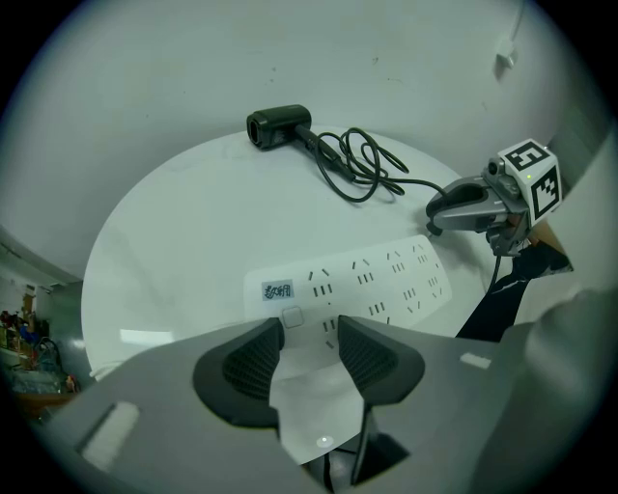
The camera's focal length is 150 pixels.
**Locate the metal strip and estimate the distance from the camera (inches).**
The camera can't see the metal strip from here.

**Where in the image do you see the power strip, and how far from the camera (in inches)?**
(367, 281), 5.1 inches

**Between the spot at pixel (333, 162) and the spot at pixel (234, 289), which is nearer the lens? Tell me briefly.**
I'd say the spot at pixel (234, 289).

